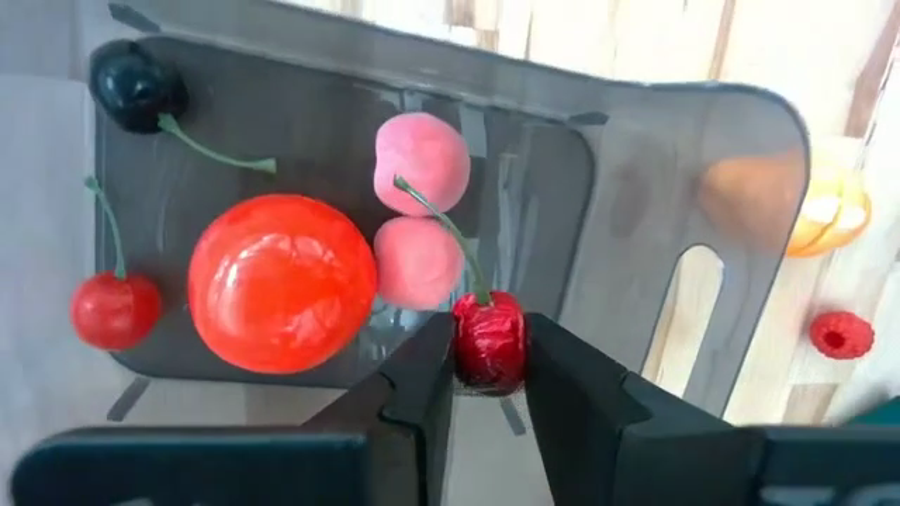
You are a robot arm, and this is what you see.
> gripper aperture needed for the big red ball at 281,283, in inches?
~2.0 in
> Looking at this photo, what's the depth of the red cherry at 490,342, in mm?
~94 mm
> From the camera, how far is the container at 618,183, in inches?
~7.4 in
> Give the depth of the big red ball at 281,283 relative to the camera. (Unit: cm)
~12.2 cm
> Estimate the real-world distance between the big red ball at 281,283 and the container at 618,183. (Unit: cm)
~13.6 cm
